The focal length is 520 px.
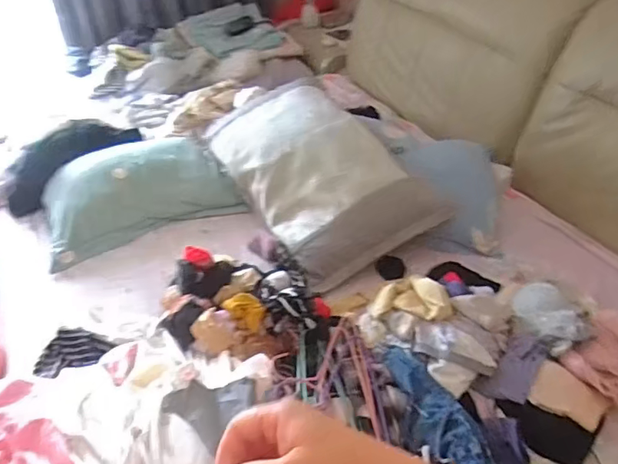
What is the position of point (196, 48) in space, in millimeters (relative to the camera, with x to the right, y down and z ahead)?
(-489, -797, 2252)

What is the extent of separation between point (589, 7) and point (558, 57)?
5.58 inches

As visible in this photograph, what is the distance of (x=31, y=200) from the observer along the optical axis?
148.2cm

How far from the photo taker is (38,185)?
148.1 centimetres

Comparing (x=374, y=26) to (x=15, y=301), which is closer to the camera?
(x=15, y=301)

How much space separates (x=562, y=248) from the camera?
146.2 cm

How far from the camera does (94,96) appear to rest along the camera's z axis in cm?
210.7

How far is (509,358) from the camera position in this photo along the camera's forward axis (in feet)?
3.56

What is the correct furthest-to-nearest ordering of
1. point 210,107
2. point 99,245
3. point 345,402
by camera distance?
point 210,107 > point 99,245 > point 345,402

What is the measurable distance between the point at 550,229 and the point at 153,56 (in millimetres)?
1684

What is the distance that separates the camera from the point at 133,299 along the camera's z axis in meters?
1.25

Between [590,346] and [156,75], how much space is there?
179.9 centimetres

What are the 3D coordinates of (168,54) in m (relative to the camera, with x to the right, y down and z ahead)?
(-0.599, -0.754, 2.214)

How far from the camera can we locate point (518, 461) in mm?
968

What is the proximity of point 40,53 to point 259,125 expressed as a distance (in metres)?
1.58

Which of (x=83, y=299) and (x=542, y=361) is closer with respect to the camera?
(x=542, y=361)

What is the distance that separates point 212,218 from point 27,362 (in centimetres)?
60.0

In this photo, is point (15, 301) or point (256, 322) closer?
point (256, 322)

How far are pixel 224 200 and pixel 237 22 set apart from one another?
1379 millimetres

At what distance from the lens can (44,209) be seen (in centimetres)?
148.6

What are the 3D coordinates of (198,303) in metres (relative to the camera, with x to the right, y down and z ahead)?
(-0.239, 0.153, 1.123)

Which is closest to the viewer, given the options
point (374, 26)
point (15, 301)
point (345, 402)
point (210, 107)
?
point (345, 402)

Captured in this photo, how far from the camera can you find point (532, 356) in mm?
1078
